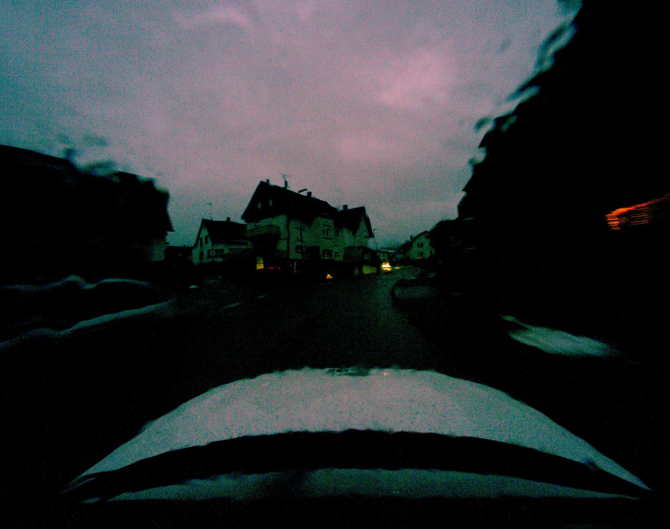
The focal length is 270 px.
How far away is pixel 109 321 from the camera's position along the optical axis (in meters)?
3.62

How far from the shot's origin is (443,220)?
4258 centimetres

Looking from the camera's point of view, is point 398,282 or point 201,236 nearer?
point 398,282

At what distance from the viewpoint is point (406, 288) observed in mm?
14941

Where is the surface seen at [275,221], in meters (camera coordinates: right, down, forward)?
(-6.89, -4.96, 32.46)

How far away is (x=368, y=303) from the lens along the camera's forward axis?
10777mm

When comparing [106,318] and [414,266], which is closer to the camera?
[106,318]

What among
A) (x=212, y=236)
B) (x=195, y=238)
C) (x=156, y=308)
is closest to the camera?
(x=156, y=308)

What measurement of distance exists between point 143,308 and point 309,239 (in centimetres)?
2994

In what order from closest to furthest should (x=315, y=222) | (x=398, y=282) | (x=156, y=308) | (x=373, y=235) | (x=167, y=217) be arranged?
1. (x=156, y=308)
2. (x=398, y=282)
3. (x=167, y=217)
4. (x=315, y=222)
5. (x=373, y=235)

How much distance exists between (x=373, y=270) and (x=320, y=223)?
60.0 feet

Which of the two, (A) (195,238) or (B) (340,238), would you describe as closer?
(B) (340,238)

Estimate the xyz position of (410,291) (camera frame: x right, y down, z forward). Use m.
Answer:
(3.94, 1.36, 13.89)

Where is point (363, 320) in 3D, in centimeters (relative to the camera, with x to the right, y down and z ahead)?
(81, 154, 757)

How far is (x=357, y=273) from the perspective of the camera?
39020 millimetres

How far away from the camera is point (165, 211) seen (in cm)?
2183

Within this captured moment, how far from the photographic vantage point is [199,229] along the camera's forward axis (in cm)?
5131

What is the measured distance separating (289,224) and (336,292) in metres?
18.6

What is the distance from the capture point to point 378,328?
21.7 ft

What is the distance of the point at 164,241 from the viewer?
68.5 feet

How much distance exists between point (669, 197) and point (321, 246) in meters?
28.5

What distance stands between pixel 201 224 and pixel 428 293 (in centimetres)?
4896

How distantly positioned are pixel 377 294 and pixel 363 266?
29.2 meters
